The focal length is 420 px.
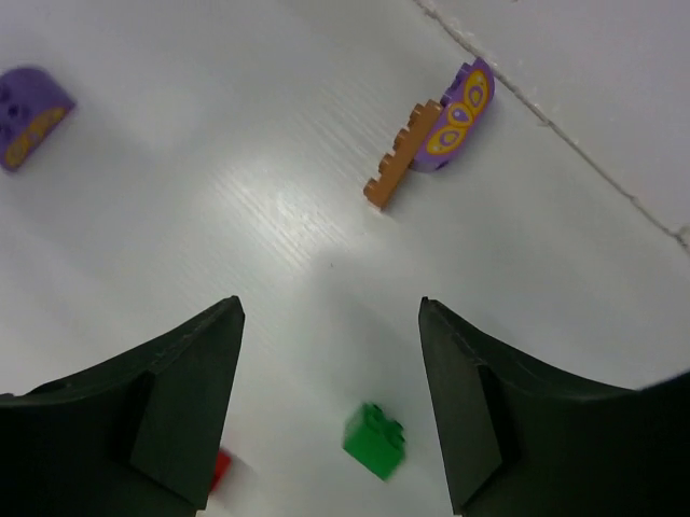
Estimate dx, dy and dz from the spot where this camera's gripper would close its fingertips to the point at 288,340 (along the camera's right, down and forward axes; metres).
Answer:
(-0.031, 0.033, 0.115)

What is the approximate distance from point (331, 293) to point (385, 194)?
7.2 centimetres

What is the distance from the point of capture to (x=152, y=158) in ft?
0.865

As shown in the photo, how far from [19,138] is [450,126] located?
10.03 inches

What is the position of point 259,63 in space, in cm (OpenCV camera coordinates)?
(-5.5, -12.0, 25.7)

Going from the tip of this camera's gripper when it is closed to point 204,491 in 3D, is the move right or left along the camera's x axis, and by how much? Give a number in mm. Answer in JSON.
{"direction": "left", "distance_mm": 32}

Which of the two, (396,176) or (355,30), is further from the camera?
(355,30)

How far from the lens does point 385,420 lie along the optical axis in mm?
249

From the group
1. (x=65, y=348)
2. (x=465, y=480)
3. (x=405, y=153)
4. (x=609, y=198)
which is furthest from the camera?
(x=65, y=348)

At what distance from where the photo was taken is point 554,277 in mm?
253

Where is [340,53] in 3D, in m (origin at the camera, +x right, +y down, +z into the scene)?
(-0.005, -0.124, 0.254)

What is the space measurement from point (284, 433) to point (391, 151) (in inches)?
7.42

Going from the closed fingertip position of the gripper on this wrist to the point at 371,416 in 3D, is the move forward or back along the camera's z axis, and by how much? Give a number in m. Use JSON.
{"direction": "forward", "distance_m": 0.093}

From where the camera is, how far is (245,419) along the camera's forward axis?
26.8 cm

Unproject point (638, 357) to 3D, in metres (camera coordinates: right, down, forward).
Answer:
(0.174, 0.059, 0.252)

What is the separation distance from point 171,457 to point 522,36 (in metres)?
0.270

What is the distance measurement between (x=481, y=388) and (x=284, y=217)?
0.197 meters

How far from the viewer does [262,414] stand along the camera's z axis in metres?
0.267

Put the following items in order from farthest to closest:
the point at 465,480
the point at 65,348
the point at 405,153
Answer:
1. the point at 65,348
2. the point at 405,153
3. the point at 465,480

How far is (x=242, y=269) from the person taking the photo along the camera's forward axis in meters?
0.264

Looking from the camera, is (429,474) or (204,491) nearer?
(204,491)

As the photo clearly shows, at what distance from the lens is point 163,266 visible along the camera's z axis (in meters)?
0.267

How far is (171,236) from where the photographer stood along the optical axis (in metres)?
0.265

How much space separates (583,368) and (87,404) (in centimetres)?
26.7

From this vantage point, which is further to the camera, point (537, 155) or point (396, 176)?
point (537, 155)

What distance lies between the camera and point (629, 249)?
0.817ft

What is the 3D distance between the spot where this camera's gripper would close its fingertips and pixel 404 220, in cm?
12.2
